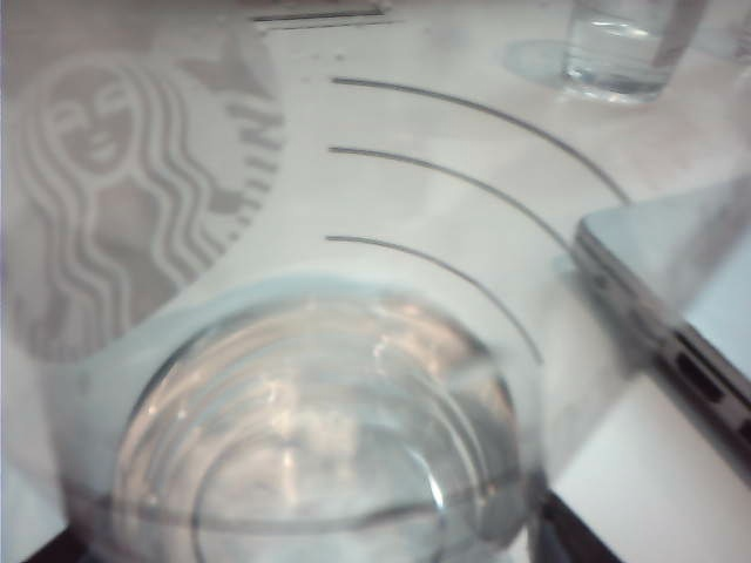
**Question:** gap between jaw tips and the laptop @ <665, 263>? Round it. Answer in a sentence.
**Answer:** The laptop @ <665, 263> sits 12 centimetres from the gripper's fingertips.

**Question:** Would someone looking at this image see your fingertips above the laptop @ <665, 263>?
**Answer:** No.

